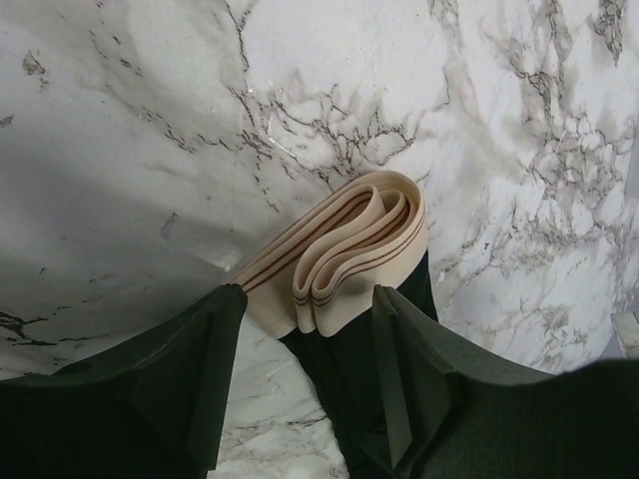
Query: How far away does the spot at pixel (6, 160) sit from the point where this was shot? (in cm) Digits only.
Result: 9.7
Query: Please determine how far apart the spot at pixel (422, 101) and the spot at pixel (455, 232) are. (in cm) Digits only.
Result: 9.0
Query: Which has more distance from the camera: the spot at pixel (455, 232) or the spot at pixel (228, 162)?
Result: spot at pixel (455, 232)
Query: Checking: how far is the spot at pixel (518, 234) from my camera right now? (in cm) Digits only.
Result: 29.1
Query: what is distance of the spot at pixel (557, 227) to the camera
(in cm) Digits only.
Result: 33.4
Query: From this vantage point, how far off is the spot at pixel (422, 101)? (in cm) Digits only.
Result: 17.7
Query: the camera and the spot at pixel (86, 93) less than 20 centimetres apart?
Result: Yep.
